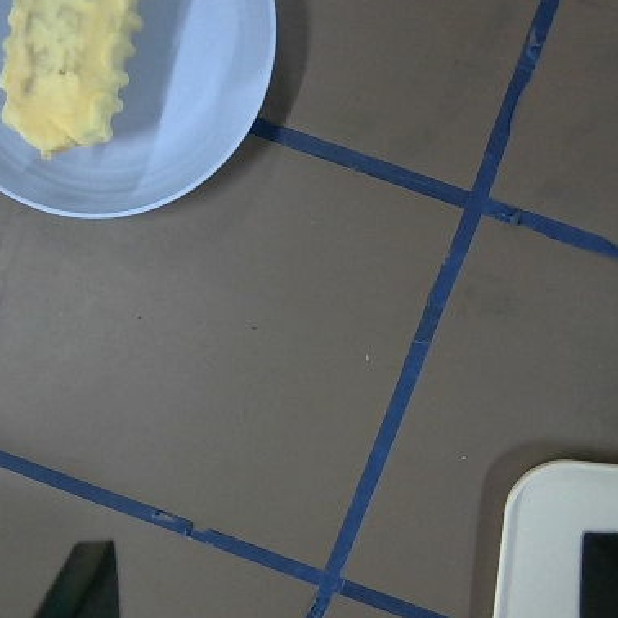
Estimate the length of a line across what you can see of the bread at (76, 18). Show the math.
Real span ≈ 6.5 cm
Opposite edges: (11, 7), (137, 30)
Span in pixels = sqrt((137 - 11)^2 + (30 - 7)^2) = 128 px
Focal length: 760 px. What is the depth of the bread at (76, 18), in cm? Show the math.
Distance = focal length * real span / span in pixels = 760 * 6.5 / 128 = 38.6 cm
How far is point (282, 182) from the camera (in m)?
0.431
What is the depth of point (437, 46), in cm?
41.7
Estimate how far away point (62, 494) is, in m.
0.458
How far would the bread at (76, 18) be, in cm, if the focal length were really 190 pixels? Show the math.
Distance = focal length * real span / span in pixels = 190 * 6.5 / 128 = 9.6 cm
